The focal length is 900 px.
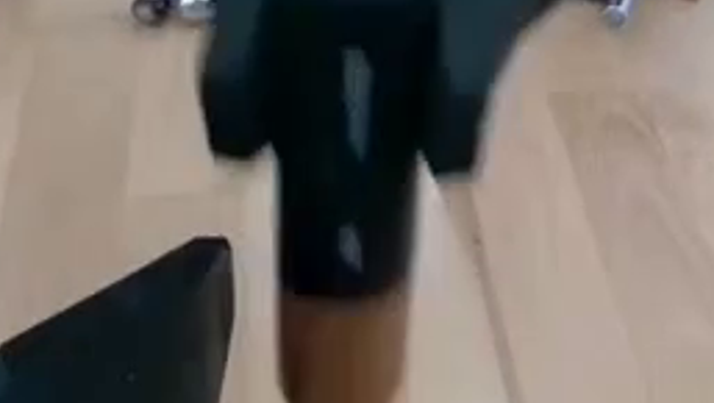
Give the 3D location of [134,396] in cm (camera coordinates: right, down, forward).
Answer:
(-1.9, 1.6, 8.0)

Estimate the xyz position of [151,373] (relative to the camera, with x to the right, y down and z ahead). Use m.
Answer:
(-0.018, 0.015, 0.083)

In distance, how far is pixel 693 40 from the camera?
44.9 centimetres

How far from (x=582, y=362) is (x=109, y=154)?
0.674 feet

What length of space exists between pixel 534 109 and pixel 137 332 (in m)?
0.35

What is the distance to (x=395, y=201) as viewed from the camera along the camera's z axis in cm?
8.6

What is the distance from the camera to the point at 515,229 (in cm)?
36.7

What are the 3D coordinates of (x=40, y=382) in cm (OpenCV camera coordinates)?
(-2.4, 1.3, 7.1)

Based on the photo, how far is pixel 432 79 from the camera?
0.08 m

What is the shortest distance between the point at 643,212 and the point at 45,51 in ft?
0.90

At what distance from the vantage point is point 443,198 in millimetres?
375

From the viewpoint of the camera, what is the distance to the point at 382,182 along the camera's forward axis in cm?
8.4

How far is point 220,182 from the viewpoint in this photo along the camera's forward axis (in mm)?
372

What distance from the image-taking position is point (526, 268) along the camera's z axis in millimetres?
355

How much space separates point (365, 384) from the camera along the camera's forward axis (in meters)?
0.09

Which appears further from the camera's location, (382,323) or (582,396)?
(582,396)

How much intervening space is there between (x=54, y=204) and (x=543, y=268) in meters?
0.19

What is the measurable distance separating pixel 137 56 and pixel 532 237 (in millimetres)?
197

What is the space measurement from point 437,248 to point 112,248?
0.409ft
